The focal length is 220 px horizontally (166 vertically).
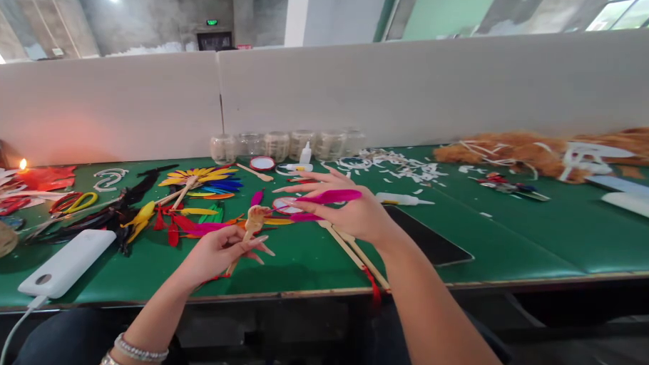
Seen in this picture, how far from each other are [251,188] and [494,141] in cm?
78.6

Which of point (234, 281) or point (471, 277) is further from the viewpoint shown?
point (471, 277)

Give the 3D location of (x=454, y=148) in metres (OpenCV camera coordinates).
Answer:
(0.373, -0.142, 0.943)

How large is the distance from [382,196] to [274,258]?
333 millimetres

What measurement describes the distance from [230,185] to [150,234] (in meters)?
0.257

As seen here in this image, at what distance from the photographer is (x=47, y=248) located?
259 millimetres

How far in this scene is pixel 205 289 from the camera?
291 mm

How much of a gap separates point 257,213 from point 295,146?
500 millimetres

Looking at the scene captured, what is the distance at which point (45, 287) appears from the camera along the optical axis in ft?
0.629

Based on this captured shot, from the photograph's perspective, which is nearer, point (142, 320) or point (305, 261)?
point (142, 320)

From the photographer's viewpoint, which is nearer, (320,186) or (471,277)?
(320,186)

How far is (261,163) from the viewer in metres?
0.646

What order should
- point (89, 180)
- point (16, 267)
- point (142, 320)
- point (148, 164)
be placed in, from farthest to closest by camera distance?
1. point (148, 164)
2. point (89, 180)
3. point (16, 267)
4. point (142, 320)

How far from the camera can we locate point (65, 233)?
11.65 inches

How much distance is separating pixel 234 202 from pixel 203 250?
266 mm

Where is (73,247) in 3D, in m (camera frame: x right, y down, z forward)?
(-0.403, 0.150, 0.250)

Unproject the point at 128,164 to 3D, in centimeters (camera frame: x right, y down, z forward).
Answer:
(-64.6, -8.4, 59.2)

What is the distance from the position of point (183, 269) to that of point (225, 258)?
5.1 centimetres

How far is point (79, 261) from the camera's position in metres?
0.240

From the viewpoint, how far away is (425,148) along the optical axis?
101.8 cm

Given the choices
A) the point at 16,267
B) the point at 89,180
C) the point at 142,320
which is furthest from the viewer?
the point at 89,180

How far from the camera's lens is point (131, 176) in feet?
1.729

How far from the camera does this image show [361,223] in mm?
272
